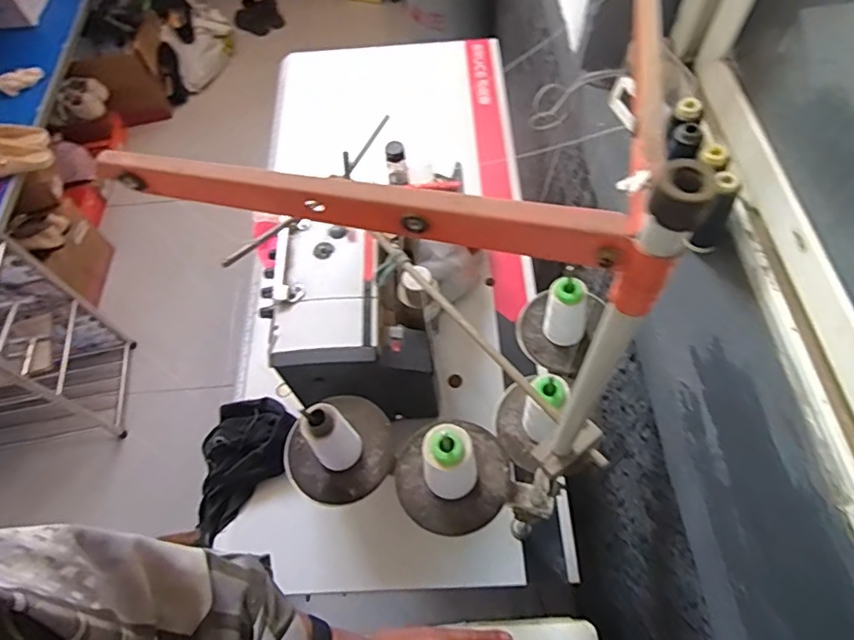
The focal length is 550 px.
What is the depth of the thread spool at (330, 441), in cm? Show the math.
Edge pixels: (312, 406), (351, 467)
Physical span: about 7.8 cm
Span in the image = sqrt((351 - 312)^2 + (467 - 406)^2) = 72 px
Depth = focal length * physical span / span in the image = 550 * 7.8 / 72 = 59.6 cm
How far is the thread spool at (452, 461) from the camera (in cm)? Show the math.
Edge pixels: (449, 422), (449, 500)
Physical span: about 8.0 cm
Span in the image = 500 - 422 = 78 px
Depth = focal length * physical span / span in the image = 550 * 8.0 / 78 = 56.4 cm
